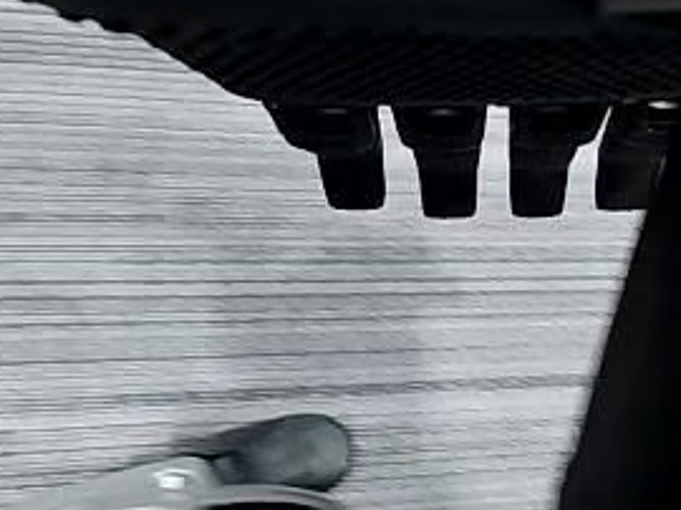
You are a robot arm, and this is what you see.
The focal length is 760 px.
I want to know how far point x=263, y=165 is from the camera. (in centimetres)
63.8 cm
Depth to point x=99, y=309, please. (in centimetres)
61.2 cm
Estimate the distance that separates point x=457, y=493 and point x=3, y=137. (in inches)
17.3 in
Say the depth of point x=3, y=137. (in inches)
24.9 in
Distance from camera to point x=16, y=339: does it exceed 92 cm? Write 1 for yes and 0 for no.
0
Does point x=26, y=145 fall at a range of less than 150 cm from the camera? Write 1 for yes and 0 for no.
1
